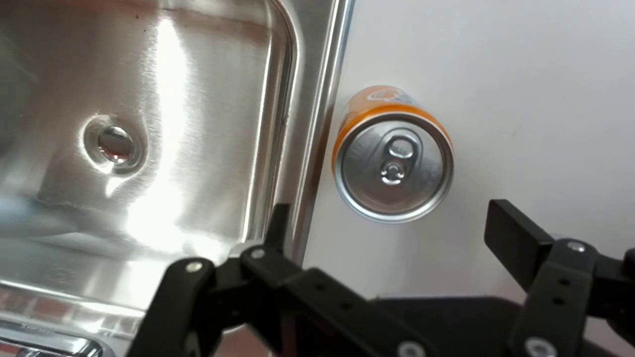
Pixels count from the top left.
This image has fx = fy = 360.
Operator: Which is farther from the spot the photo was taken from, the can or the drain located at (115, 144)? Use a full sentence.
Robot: Comparing the can with the drain located at (115, 144), the object at greater depth is the drain.
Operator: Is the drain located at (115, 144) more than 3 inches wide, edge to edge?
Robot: Nope.
